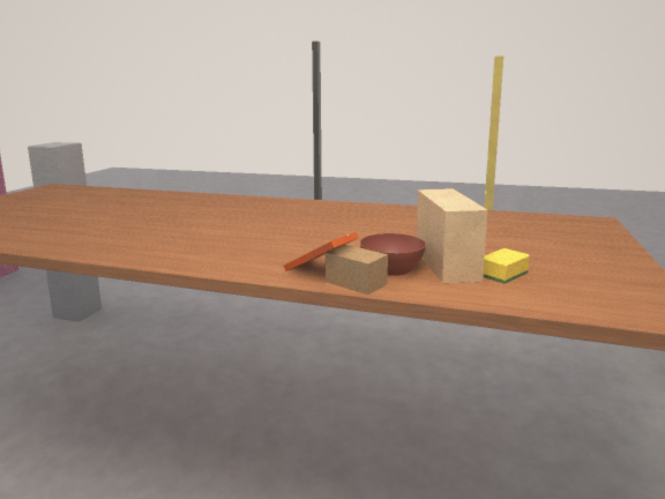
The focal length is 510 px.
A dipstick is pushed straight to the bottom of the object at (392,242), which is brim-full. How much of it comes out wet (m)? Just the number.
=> 0.05
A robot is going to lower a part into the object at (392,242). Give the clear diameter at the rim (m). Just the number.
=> 0.13
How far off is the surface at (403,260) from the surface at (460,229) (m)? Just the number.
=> 0.12
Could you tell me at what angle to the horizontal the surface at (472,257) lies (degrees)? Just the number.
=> 90
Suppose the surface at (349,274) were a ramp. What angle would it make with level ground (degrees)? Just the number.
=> 90
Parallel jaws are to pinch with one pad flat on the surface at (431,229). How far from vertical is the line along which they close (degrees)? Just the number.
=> 90
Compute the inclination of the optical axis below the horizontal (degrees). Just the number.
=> 19
